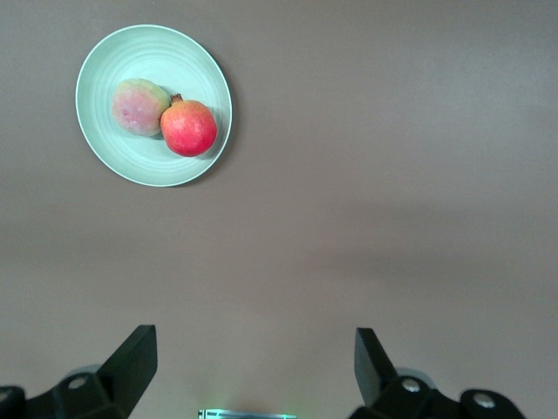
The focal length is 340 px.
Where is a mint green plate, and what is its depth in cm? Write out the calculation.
Pixel: (153, 52)
Endpoints: (153, 25), (153, 186)
Size in the image = 186 - 25 = 161 px
Physical size ≈ 22.9 cm
Depth = focal length · physical size / size in the image = 340 · 22.9 / 161 = 48.4 cm
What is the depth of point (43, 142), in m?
0.527
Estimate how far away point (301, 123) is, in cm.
52.1
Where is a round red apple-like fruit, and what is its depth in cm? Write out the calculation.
Pixel: (188, 127)
Endpoints: (162, 114), (214, 140)
Size in the image = √((214 - 162)² + (140 - 114)²) = 58 px
Physical size ≈ 7.7 cm
Depth = focal length · physical size / size in the image = 340 · 7.7 / 58 = 45.1 cm
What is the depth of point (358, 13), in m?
0.482
